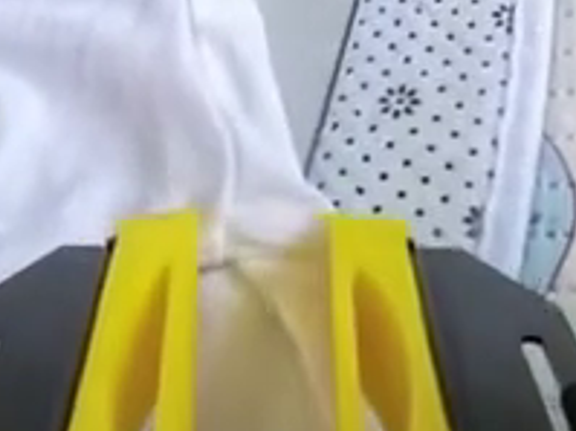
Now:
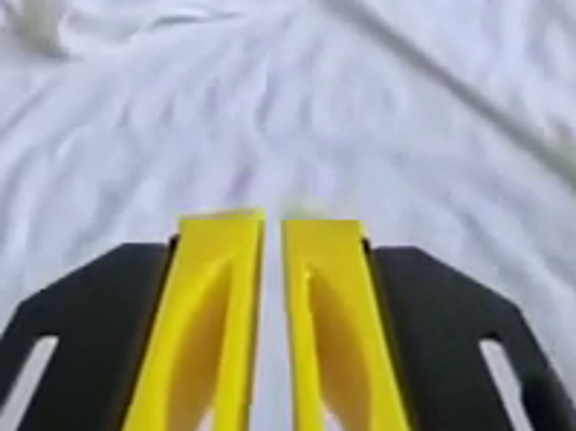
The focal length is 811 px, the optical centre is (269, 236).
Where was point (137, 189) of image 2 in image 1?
out of view
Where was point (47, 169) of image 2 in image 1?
out of view
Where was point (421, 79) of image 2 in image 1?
out of view
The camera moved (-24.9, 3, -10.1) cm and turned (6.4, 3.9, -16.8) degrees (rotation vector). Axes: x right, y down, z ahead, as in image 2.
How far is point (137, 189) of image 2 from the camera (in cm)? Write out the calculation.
In image 1: out of view, so can't triangulate
Depth ~ 33.9 cm
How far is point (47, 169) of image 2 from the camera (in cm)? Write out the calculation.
In image 1: out of view, so can't triangulate
Depth ~ 34.9 cm
